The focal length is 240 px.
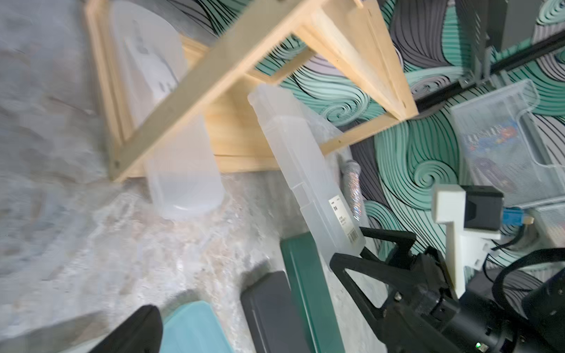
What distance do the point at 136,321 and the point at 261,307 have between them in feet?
0.728

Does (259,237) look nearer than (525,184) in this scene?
Yes

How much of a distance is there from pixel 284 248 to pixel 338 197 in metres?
0.120

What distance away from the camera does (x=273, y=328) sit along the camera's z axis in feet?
0.922

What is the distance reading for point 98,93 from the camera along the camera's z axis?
227 millimetres

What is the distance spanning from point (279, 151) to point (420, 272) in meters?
0.187

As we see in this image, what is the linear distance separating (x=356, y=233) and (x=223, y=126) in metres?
0.221

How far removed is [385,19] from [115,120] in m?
0.522

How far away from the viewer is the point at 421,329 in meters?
0.077

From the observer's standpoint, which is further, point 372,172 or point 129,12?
point 372,172

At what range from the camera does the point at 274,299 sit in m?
0.298

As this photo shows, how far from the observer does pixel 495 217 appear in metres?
0.210

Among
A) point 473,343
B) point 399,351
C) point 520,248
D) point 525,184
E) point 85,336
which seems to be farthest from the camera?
point 520,248

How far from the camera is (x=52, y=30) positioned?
0.703 ft

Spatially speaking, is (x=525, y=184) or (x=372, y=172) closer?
(x=525, y=184)

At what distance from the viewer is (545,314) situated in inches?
7.84

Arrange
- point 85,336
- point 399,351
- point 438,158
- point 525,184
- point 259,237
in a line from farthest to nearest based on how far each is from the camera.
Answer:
1. point 438,158
2. point 525,184
3. point 259,237
4. point 85,336
5. point 399,351

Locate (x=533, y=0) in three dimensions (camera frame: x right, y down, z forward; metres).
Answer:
(0.307, -0.201, 0.308)

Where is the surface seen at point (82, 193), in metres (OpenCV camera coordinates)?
(-0.171, 0.014, 0.194)

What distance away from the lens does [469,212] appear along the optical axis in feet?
0.714

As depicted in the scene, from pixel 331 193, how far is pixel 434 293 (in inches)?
5.59

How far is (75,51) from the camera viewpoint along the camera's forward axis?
0.224 metres

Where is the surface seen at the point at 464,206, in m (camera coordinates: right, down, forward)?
(0.164, 0.025, 0.219)
